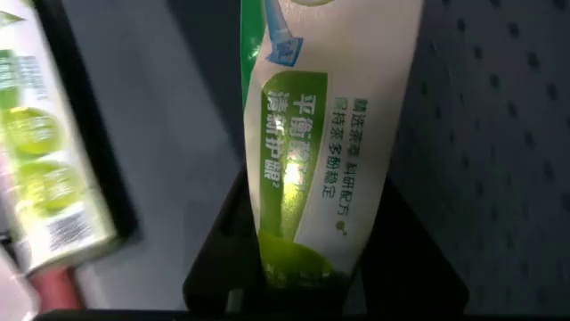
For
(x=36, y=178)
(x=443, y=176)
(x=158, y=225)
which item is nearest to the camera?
(x=36, y=178)

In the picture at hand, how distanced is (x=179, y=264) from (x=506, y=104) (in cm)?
28.4

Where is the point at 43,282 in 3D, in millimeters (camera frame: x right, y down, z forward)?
(-149, 75, 183)

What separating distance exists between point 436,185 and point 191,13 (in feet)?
1.012

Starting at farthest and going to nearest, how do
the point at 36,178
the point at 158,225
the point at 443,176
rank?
the point at 443,176 > the point at 158,225 > the point at 36,178

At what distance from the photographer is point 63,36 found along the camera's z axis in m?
0.247

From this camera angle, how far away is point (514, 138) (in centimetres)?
23.8

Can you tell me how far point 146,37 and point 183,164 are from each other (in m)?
0.132

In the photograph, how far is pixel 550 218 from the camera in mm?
236

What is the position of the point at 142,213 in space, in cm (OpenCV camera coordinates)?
(-10.5, 3.9, 22.0)

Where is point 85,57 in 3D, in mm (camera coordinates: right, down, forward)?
(-166, -87, 247)

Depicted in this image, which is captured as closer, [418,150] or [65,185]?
[65,185]

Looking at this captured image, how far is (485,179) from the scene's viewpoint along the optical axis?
0.261 meters

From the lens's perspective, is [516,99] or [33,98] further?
[516,99]

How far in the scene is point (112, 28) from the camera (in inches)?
10.48

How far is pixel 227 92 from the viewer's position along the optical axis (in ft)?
0.959

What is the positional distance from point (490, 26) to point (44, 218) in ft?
1.066

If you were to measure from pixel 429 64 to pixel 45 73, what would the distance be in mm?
299

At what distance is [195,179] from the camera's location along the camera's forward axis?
0.807ft

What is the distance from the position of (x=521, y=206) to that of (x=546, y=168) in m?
0.037

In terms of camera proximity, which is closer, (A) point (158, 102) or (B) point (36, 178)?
(B) point (36, 178)

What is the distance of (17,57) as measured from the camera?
6.79 inches

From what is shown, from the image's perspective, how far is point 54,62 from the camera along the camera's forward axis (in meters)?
0.238
